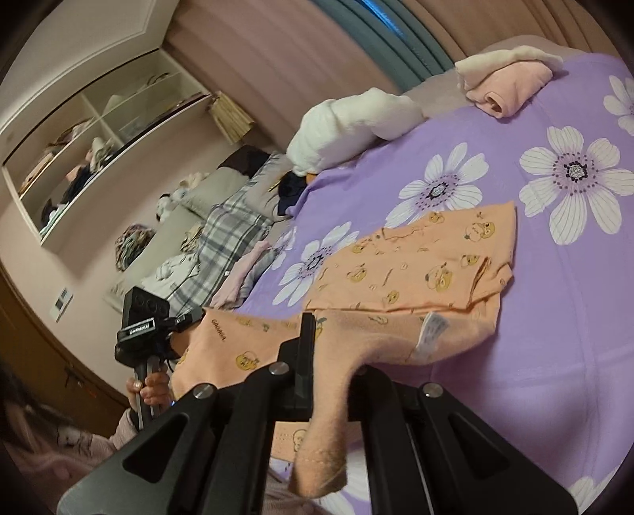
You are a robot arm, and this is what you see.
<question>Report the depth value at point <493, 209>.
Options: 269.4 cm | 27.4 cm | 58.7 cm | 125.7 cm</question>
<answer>27.4 cm</answer>
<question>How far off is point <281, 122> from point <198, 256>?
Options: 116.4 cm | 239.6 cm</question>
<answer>116.4 cm</answer>
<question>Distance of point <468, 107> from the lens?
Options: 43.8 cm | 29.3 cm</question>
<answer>43.8 cm</answer>
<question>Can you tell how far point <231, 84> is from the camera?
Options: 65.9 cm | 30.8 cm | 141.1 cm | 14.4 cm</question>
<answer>141.1 cm</answer>
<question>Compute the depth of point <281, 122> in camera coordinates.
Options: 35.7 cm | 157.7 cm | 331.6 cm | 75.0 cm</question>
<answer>157.7 cm</answer>
